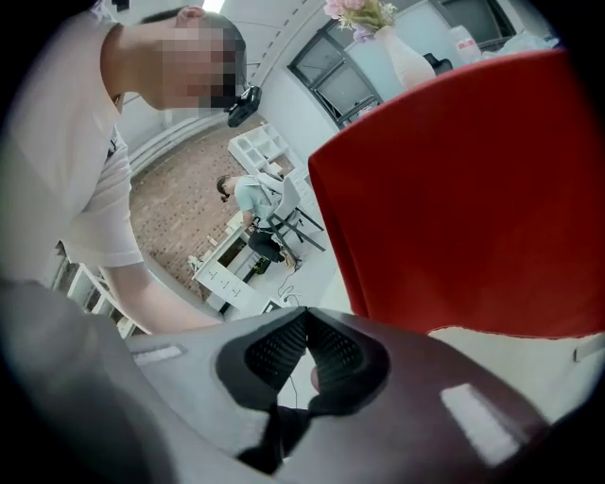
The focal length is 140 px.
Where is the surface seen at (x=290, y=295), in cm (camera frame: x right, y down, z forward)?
(-13.6, 53.2, 127.6)

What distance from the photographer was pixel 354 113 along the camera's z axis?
2088 mm

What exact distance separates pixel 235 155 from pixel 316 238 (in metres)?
2.042

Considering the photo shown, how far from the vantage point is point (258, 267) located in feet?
7.492

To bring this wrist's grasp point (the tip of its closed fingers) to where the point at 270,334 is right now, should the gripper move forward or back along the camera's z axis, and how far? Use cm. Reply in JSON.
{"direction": "back", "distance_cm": 3.8}

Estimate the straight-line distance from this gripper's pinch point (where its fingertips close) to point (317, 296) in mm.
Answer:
1048

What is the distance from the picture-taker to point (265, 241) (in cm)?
147.7

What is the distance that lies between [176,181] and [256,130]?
65.25 inches

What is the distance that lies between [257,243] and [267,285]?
0.595 metres

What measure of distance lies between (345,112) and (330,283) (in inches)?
121.90

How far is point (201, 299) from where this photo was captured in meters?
1.840

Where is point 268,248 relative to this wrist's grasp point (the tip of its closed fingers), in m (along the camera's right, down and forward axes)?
(-0.383, 0.051, 1.398)

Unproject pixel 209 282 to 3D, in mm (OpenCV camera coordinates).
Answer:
(-1153, 526, 1494)

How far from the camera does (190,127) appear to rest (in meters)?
1.526

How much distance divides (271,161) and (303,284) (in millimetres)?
2510

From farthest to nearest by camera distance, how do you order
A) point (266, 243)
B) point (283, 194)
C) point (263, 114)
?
point (263, 114), point (266, 243), point (283, 194)

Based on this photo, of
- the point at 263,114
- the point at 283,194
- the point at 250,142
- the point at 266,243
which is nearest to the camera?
the point at 283,194

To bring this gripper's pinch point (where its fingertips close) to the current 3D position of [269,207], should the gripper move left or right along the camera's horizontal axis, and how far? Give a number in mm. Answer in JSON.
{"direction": "left", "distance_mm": 339}

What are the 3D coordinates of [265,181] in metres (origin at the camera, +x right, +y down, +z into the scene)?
(-0.371, -0.534, 1.247)

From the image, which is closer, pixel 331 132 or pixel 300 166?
pixel 331 132

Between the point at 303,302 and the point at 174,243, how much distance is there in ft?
6.753

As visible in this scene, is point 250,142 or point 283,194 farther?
point 250,142

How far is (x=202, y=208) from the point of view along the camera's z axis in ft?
6.398

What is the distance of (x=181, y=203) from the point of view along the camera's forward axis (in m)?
1.756

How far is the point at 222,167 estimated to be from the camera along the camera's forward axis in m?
2.132

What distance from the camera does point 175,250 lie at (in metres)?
1.682
